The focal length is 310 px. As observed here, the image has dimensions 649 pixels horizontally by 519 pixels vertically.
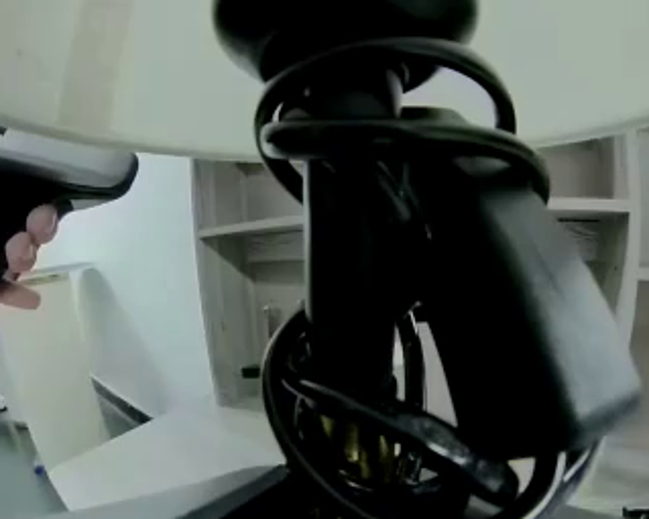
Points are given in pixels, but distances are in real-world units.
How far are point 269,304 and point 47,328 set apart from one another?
723 mm

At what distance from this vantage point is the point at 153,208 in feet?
2.761

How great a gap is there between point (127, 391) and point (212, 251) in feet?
3.428

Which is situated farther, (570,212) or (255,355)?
(255,355)

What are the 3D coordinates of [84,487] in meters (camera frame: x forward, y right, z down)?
(0.271, -0.320, 0.278)

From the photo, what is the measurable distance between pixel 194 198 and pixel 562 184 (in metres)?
0.541

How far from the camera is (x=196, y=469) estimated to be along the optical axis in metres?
0.329

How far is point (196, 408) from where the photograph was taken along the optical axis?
50.0cm

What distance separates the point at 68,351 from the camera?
76.9 centimetres

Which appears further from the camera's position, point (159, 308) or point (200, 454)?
point (159, 308)

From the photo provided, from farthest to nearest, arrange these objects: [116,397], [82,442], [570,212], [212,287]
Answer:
[116,397] → [82,442] → [212,287] → [570,212]

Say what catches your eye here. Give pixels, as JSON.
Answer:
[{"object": "black cord", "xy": [381, 412]}]

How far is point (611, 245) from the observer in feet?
0.836

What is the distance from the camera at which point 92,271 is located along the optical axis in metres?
1.139

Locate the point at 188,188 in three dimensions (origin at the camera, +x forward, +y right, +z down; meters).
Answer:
(0.751, -0.340, -0.186)

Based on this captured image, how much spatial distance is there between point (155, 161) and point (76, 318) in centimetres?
54.3

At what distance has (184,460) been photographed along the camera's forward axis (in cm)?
34.6

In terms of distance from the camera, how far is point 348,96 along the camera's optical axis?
0.080 m
